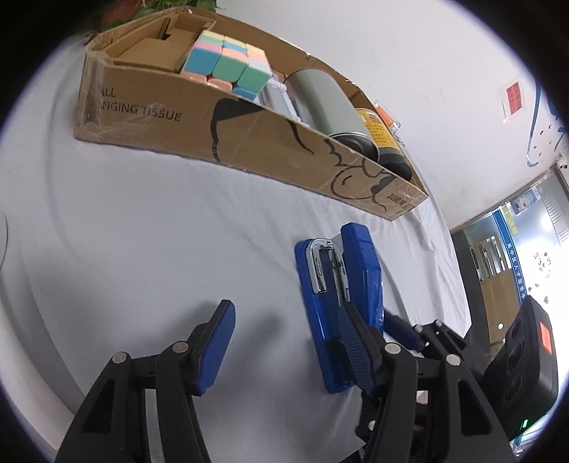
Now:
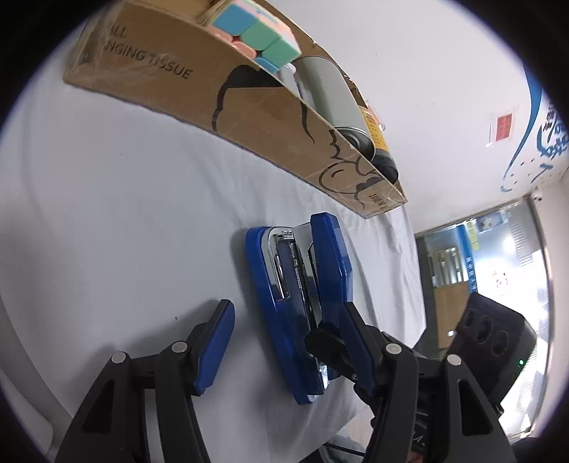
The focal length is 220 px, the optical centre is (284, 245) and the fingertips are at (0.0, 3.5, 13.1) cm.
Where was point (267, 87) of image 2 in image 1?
[252, 114]
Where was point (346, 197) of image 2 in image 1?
[364, 202]
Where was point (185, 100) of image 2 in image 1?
[183, 139]
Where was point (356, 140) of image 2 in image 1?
[358, 143]
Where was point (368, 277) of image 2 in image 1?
[397, 279]
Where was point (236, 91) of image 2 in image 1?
[225, 123]
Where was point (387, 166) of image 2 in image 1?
[398, 163]
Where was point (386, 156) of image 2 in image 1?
[394, 153]
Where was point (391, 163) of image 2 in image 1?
[402, 159]
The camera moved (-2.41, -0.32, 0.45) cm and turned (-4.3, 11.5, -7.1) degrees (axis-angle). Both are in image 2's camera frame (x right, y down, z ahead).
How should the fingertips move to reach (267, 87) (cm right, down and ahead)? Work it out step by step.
Match in image 1: (252, 114)
Lens distortion: noticeable, but triangulation still works here
With the camera's turn undone = (252, 114) rotated by (4.3, -11.5, 7.1) degrees = (222, 78)
Disparity in x = 222 − 267 = -45 px
Pixels from centre = 222 − 284 = -62 px
Depth = (focal length × move right − pixels from centre × move ahead) / disparity = (220 × (-2.41) − (-62) × 0.45) / (-45) = (-530.2 − (-27.9)) / (-45) = -502.3 / (-45) = 11.2 cm
Right of the camera ≈ -1.0 cm
Down from the camera ≈ -9.9 cm
Offset = (right, down, depth) − fingertips = (-1.0, -9.9, 11.2) − (0.0, 3.5, 13.1) = (-1.0, -13.4, -1.9) cm
Is that point where the fingertips would close? no
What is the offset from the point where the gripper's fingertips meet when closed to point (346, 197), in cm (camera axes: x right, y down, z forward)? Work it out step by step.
Match in image 1: (364, 202)
Lens distortion: too large to triangulate
Depth ≈ 26.1 cm
Right of the camera ≈ 7.7 cm
Down from the camera ≈ -5.8 cm
Offset = (right, down, depth) − fingertips = (7.7, -5.8, 26.1) − (0.0, 3.5, 13.1) = (7.7, -9.3, 13.0) cm
Is that point where the fingertips would close? no
